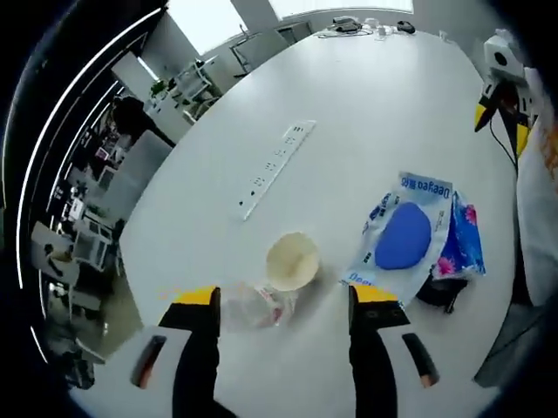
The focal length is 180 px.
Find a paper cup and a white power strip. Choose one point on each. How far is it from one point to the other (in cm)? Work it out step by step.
Paper cup: pixel (293, 259), depth ≈ 23.2 cm
White power strip: pixel (258, 183), depth ≈ 39.8 cm
Offset across the image ≈ 13.7 cm
Depth offset = 39.8 − 23.2 = 16.6 cm
Total distance = √(offset across the image² + depth offset²) = √(13.7² + 16.6²) = 21.5 cm
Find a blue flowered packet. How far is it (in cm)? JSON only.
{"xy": [431, 193], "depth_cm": 21.8}
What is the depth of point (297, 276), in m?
0.212
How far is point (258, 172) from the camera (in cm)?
41.4
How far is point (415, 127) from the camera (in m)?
0.312
